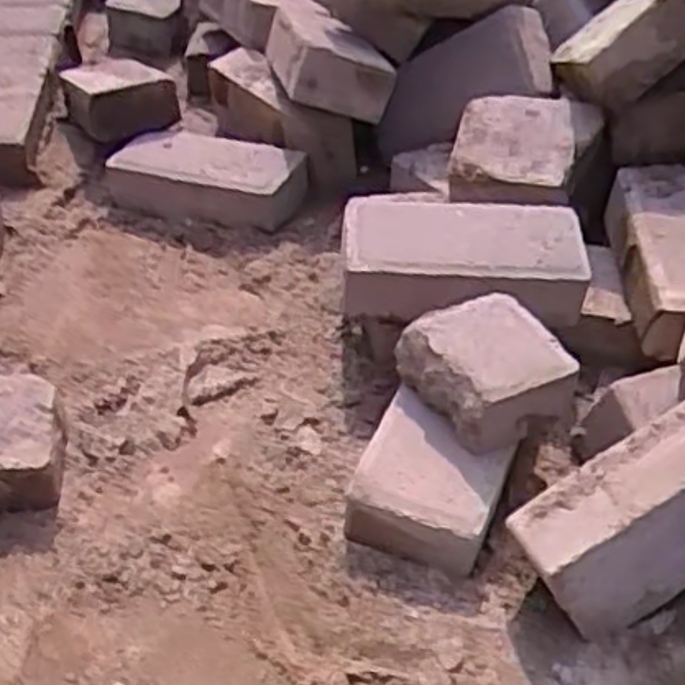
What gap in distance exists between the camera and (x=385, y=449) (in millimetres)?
746

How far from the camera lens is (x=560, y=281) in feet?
2.692

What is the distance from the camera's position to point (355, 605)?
27.56 inches

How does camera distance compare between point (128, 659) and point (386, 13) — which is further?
point (386, 13)

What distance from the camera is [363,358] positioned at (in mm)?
880

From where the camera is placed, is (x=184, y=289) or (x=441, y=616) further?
(x=184, y=289)

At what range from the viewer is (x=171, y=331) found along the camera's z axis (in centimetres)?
92.4

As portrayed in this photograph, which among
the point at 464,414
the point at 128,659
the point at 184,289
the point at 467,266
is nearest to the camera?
the point at 128,659

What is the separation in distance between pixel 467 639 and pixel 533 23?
0.678m

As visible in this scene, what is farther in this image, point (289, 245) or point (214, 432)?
point (289, 245)

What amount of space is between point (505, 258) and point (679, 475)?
25.9 centimetres

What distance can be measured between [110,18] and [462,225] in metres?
0.795

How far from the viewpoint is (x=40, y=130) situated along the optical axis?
1.189m

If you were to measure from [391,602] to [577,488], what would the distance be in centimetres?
16.1

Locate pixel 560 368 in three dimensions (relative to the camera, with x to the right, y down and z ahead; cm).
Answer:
(16.6, 2.1, 73.4)

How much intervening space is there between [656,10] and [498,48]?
213 millimetres

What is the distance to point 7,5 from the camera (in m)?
1.363

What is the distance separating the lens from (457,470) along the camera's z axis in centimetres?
72.8

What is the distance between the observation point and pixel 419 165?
3.490 feet

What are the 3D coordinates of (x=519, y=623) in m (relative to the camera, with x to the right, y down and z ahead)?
(0.131, 0.207, 0.691)

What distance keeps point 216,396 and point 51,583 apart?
0.237 m

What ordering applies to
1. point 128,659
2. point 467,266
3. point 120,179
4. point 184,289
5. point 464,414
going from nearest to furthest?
point 128,659 < point 464,414 < point 467,266 < point 184,289 < point 120,179

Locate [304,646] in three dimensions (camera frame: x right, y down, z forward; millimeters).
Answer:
(-27, 223, 677)
